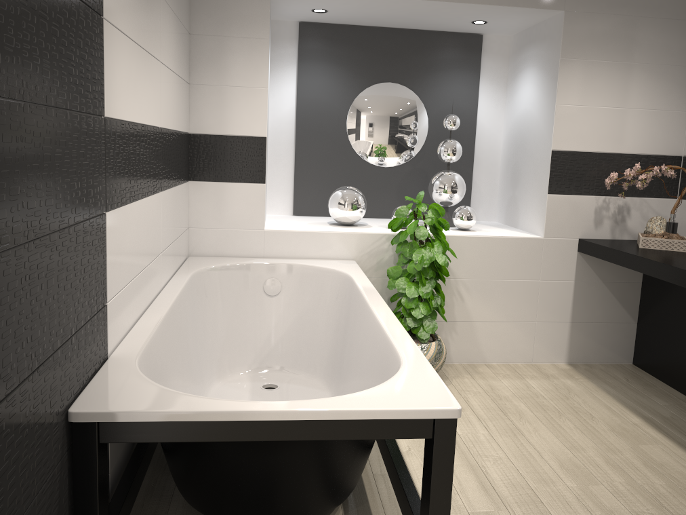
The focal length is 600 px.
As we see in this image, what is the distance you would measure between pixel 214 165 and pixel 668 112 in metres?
2.88

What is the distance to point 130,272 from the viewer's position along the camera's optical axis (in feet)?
7.01

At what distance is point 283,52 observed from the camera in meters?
4.29

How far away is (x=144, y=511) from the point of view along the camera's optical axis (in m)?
2.24

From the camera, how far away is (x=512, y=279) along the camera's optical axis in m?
3.89

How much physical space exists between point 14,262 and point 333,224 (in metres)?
2.93

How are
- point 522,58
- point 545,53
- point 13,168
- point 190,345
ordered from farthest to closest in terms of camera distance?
point 522,58 > point 545,53 > point 190,345 > point 13,168

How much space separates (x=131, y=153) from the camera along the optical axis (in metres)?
2.09

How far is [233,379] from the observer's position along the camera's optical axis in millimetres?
3430

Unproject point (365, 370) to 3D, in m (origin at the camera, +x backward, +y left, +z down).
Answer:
(-2.53, -0.10, 0.47)

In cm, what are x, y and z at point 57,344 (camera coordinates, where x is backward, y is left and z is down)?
(-142, 67, 20)

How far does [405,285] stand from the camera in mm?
3472

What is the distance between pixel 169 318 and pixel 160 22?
1258mm

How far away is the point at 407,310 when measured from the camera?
136 inches

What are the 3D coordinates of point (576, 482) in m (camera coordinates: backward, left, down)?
(-2.56, -0.98, 0.95)

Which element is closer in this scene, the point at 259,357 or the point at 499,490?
the point at 499,490

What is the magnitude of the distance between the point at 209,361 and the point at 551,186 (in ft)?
7.71

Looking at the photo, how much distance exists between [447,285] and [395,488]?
1.89 m

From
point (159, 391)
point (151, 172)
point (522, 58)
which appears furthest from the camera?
point (522, 58)

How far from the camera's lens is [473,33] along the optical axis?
14.5 ft

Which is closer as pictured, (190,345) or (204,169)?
(190,345)

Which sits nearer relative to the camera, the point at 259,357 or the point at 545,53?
the point at 259,357

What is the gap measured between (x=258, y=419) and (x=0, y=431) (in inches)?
23.5
